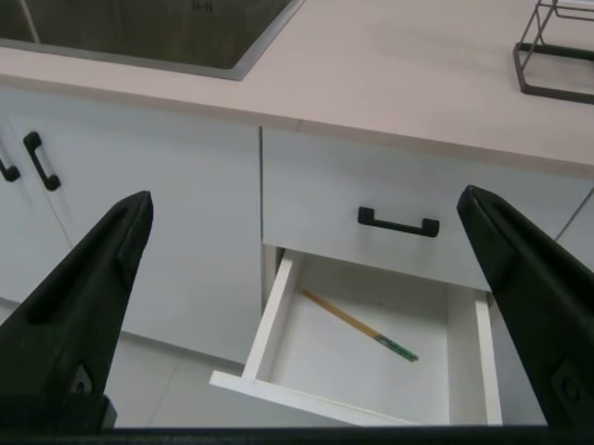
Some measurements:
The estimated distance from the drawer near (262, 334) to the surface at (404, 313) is 12.3 inches.
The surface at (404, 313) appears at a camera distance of 29.6 inches.
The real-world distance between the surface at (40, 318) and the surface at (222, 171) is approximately 18.9 inches.
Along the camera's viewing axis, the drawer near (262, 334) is 22.1 inches out.
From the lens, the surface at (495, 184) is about 18.6 inches away.
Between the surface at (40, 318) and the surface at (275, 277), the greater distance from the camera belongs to the surface at (275, 277).
